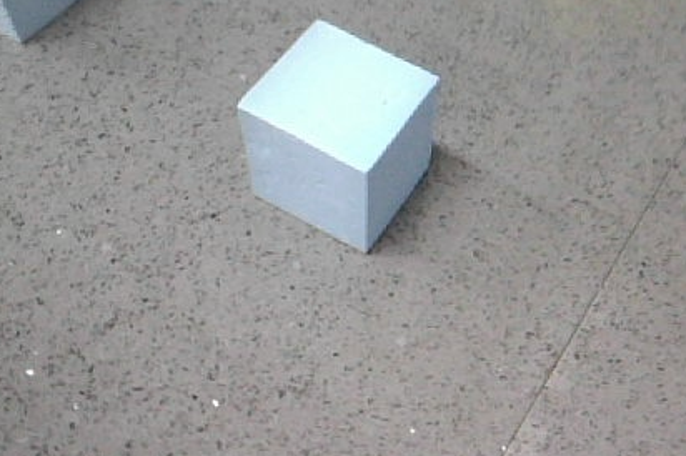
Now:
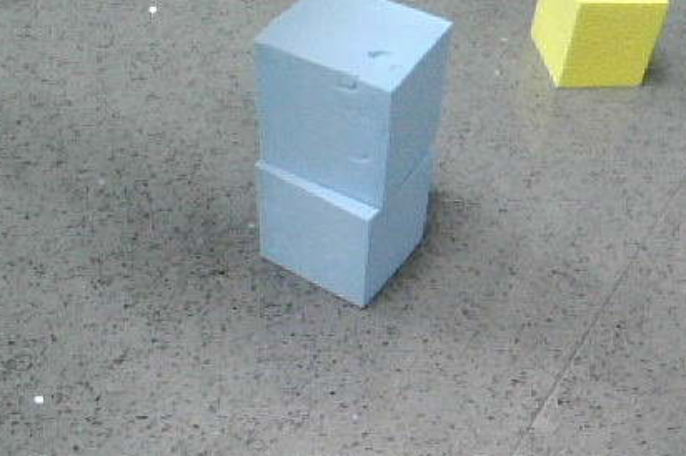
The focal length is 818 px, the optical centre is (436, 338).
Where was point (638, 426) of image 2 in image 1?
[659, 381]
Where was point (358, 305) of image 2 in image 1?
[361, 250]
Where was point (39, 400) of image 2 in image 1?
[30, 373]
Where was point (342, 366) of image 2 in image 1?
[345, 323]
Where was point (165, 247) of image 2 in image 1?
[150, 187]
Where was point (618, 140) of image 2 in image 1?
[652, 27]
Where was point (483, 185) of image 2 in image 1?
[498, 93]
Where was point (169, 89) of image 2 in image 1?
out of view
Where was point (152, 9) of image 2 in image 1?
out of view
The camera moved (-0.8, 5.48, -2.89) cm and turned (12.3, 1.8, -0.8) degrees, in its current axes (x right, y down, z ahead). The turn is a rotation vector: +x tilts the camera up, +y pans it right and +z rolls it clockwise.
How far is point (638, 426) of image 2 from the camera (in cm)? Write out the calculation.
In image 1: (659, 381)
Lens distortion: small
With the camera's turn undone = (659, 381) rotated by (-12.3, -1.8, 0.8) degrees = (637, 564)
Disparity in y = 564 − 426 = 138 px
Pixels from centre = 564 − 338 = 226 px
Depth = (focal length × move down − pixels from centre × move ahead) ÷ disparity = (818 × 5.48 − 226 × (-2.89)) ÷ 138 = (4482.64 − (-653.14)) ÷ 138 = 5135.78 ÷ 138 = 37.2 cm
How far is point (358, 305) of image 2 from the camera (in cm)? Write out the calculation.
In image 1: (361, 250)
Lens distortion: small
With the camera's turn undone = (361, 250) rotated by (-12.3, -1.8, 0.8) degrees = (335, 425)
Disparity in y = 425 − 305 = 120 px
Pixels from centre = 425 − 338 = 87 px
Depth = (focal length × move down − pixels from centre × move ahead) ÷ disparity = (818 × 5.48 − 87 × (-2.89)) ÷ 120 = (4482.64 − (-251.43)) ÷ 120 = 4734.07 ÷ 120 = 39.5 cm
